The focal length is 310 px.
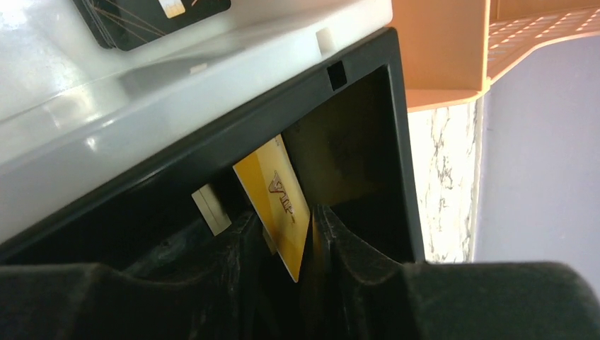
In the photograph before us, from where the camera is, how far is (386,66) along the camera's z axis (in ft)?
0.341

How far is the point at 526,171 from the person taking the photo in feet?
1.379

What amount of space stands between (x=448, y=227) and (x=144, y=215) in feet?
1.355

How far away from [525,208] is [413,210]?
40.9 centimetres

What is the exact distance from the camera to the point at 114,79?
0.107 m

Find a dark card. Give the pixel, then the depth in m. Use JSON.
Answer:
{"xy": [149, 18], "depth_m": 0.116}

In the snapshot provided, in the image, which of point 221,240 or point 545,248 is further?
point 545,248

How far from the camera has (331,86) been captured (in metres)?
0.089

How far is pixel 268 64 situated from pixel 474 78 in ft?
0.380

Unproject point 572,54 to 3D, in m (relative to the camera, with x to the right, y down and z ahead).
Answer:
(0.303, -0.132, 0.339)

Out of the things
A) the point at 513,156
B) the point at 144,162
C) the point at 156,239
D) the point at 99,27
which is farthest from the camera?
the point at 513,156

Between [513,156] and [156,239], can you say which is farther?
[513,156]

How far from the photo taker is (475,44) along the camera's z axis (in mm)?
138

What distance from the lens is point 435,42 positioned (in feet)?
0.479

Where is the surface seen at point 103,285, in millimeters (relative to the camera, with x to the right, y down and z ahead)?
(-25, 14, 37)

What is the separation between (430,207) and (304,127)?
257 millimetres

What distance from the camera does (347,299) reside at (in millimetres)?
68

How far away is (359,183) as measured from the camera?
0.467ft
